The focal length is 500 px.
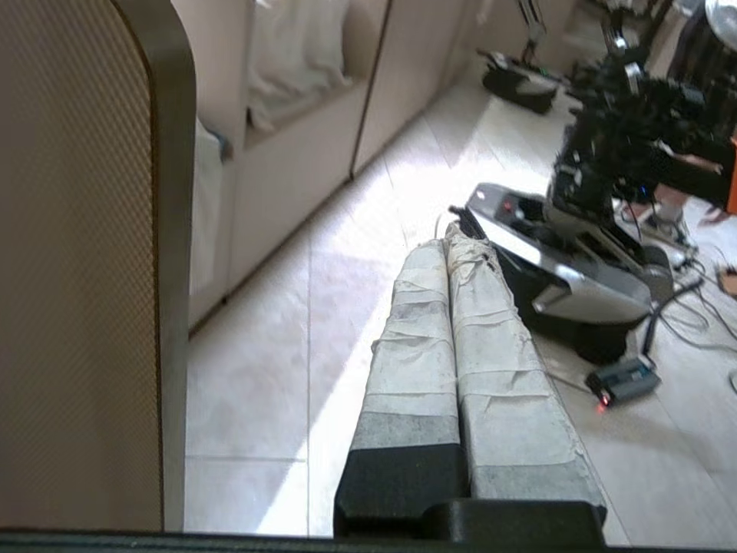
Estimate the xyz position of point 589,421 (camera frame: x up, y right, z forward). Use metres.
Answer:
(-0.353, 0.541, 1.158)

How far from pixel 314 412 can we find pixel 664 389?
964 millimetres

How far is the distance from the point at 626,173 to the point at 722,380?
2.784ft

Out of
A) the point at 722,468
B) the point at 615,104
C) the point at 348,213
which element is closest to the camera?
the point at 615,104

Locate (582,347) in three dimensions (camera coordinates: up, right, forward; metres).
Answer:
(-0.192, 0.579, 1.289)

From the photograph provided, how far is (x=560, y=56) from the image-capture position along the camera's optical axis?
3509 mm

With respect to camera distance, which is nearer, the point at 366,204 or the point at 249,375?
the point at 249,375

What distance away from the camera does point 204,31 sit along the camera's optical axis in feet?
2.821

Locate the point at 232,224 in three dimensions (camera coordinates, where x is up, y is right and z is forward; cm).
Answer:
(11.6, -30.1, 113.3)

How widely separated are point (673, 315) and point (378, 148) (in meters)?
1.258

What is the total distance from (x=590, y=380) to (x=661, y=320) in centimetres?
55.5

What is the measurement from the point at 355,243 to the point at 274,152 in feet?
1.891

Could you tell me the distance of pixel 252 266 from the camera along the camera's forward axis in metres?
1.353

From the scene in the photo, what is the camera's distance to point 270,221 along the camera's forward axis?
1323 mm

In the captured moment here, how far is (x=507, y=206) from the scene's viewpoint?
143.1 centimetres

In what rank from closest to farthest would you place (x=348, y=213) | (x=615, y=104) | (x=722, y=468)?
(x=615, y=104)
(x=722, y=468)
(x=348, y=213)

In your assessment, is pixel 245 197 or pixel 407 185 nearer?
pixel 245 197

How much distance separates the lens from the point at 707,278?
185.2cm

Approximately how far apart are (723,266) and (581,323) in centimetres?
115.7

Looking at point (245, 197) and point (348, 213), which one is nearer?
point (245, 197)

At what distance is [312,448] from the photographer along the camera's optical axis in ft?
3.406

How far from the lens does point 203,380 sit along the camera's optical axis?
43.86 inches

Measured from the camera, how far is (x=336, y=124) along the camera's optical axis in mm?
1450
